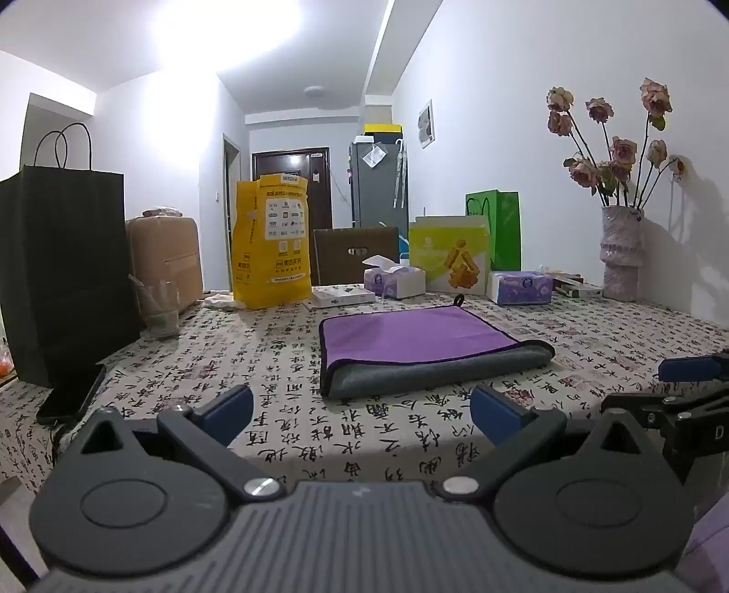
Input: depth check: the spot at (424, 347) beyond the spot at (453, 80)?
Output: no
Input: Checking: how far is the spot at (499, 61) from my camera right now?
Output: 121 centimetres
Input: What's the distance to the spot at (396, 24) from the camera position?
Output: 197 centimetres
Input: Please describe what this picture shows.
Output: The picture shows a black gripper with blue-tipped fingers in front of a table with a patterned covering, on which lie a purple cloth with a grey rolled edge, bags, boxes and a vase of flowers, in a white-walled room with a dark door in the background.
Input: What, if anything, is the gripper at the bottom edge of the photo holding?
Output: The gripper is not holding anything.
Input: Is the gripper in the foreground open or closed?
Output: The gripper is open.
